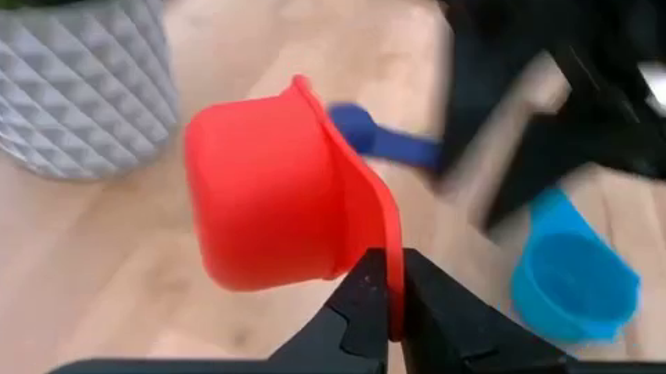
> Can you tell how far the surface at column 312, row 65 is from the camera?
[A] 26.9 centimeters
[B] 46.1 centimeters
B
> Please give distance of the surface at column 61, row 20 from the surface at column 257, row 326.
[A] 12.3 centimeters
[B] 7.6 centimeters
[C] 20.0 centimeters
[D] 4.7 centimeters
C
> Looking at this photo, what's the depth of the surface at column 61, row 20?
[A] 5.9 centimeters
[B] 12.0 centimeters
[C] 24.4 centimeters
C
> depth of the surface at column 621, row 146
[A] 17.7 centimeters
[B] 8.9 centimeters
A
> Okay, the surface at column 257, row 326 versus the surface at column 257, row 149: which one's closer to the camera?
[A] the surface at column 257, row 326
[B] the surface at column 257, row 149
B
